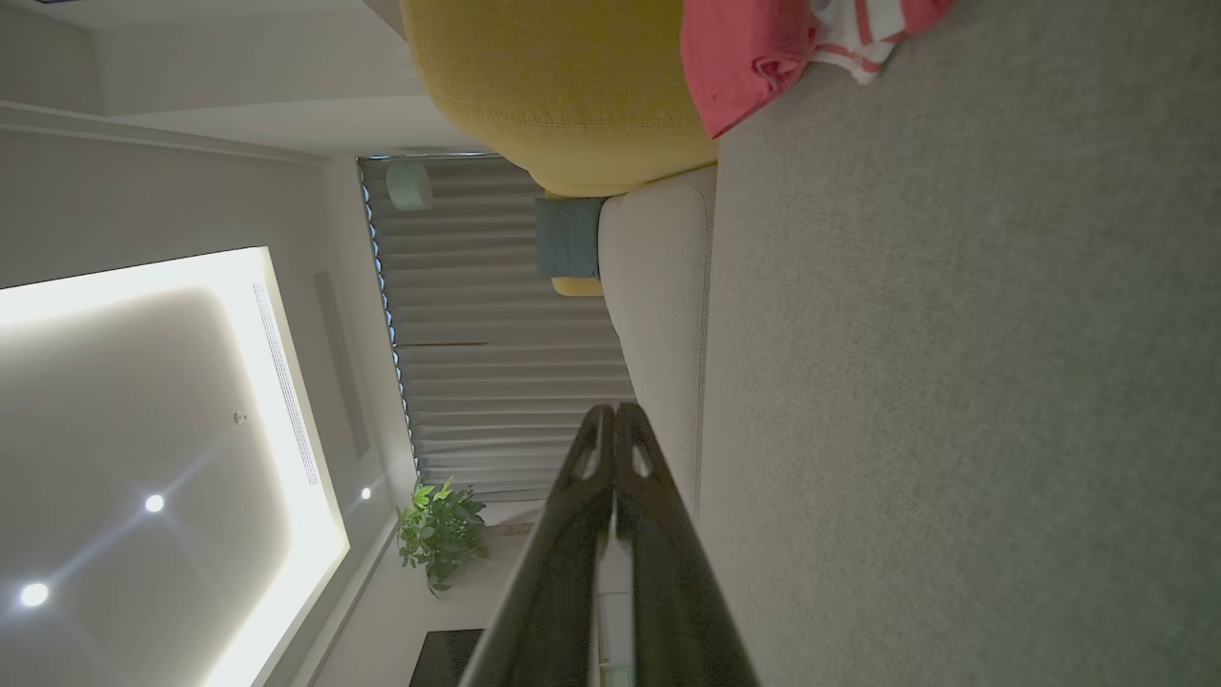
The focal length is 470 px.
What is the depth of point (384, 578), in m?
3.530
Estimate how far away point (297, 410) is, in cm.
312.5
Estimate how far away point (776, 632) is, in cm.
27.7
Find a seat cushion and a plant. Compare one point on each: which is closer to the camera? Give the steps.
Seat cushion: pixel (668, 299), depth ≈ 71.3 cm
Plant: pixel (439, 530), depth ≈ 349.4 cm
Compare the depths: 71.3 < 349.4
Closer to the camera: seat cushion
